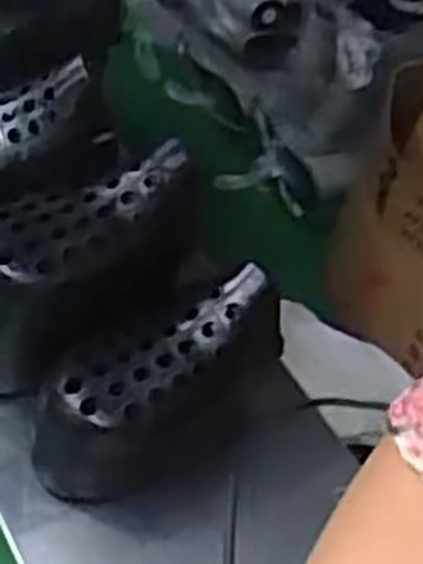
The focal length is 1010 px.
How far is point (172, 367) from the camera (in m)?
0.594
